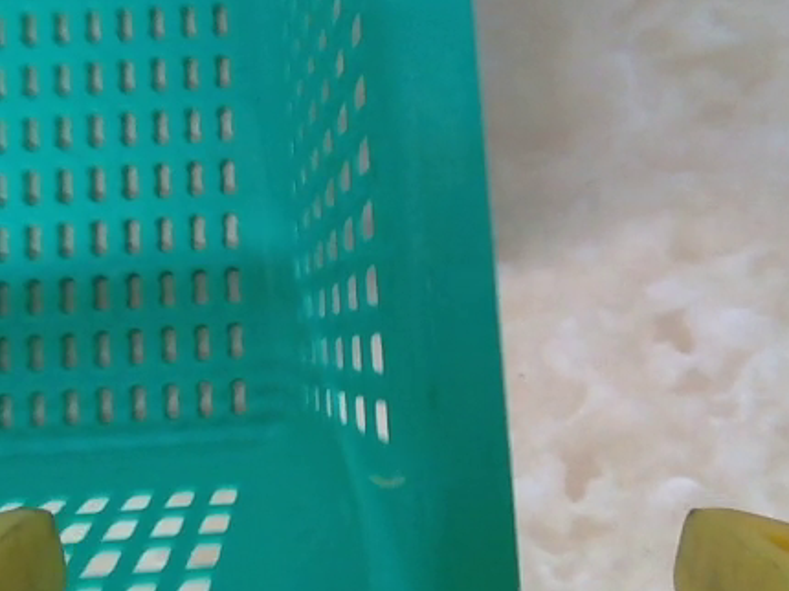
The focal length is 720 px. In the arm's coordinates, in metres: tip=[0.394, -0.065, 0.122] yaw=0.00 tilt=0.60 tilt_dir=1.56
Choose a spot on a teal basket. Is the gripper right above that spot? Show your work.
Teal basket: pixel (136, 246)
Where the gripper would land: (363, 459)
Gap right in the picture: about -0.063 m
Gap up in the picture: about 0.058 m
Picture right, in the arm's axes = (cos(yaw), sin(yaw)) = (cos(0.00), sin(0.00)) = (1.000, 0.000)
Picture up, in the arm's axes = (-sin(yaw), cos(yaw)) = (0.000, 1.000)
Move = gap right * picture right + gap up * picture up = -0.063 * (1.000, 0.000) + 0.058 * (0.000, 1.000) = (-0.063, 0.058) m
Target = tip + move = (0.394, -0.065) + (-0.063, 0.058) = (0.331, -0.007) m
Distance to move = sqrt((-0.063)^2 + 0.058^2) = 0.086 m
Lined up (within 0.02 m)? 0.086 >= 0.02, so no
